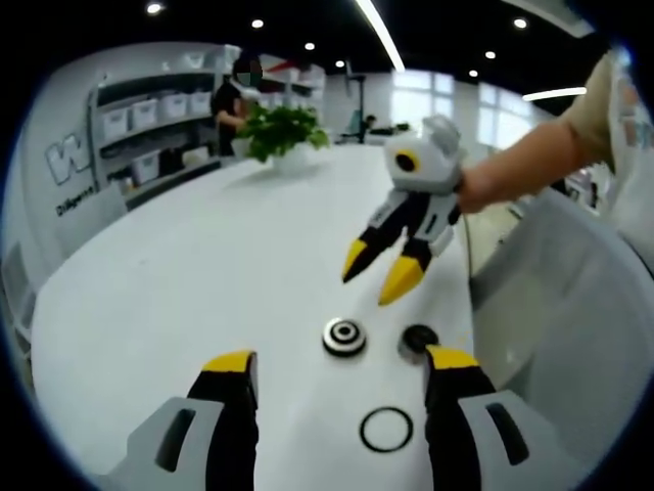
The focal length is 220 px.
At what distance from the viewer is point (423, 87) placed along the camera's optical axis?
138.61 inches

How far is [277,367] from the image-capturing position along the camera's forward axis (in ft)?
0.626

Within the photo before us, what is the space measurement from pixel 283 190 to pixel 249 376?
24.64 inches

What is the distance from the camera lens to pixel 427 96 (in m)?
3.598

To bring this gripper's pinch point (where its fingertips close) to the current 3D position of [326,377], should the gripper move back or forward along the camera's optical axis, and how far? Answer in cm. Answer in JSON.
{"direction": "forward", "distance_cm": 6.8}

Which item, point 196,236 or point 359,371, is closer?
point 359,371

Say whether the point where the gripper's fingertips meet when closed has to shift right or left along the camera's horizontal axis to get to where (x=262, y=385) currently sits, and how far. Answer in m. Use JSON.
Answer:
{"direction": "left", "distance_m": 0.074}

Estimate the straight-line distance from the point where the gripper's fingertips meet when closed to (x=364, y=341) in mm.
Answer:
98

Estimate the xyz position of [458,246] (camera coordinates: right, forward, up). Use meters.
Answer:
(0.236, 0.373, 0.011)

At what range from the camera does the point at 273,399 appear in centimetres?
16.1

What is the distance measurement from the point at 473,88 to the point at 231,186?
534.9 cm

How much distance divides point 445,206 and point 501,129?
5.416 m

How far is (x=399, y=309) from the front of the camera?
0.255 meters

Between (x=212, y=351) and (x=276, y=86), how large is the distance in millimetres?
3798

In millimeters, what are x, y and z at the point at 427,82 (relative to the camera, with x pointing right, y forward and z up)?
(2031, 3421, 3743)

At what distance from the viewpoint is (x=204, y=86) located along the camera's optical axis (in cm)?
169.4

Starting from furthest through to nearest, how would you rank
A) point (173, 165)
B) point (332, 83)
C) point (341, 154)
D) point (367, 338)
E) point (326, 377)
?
point (332, 83)
point (173, 165)
point (341, 154)
point (367, 338)
point (326, 377)

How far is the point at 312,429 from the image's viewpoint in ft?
0.456

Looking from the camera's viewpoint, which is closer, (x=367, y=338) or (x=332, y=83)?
(x=367, y=338)

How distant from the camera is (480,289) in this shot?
0.275 meters

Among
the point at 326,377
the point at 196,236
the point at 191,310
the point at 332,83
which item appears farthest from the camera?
the point at 332,83

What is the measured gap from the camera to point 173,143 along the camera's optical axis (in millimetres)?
1827

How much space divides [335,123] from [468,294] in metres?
5.116

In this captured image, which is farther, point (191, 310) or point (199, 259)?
point (199, 259)

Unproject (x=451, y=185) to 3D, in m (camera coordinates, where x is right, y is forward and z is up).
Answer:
(0.117, 0.192, 0.067)

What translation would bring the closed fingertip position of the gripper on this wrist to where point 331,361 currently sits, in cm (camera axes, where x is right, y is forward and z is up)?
(-0.8, 8.3, -5.2)

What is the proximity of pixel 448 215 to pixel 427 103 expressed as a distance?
5.115 m
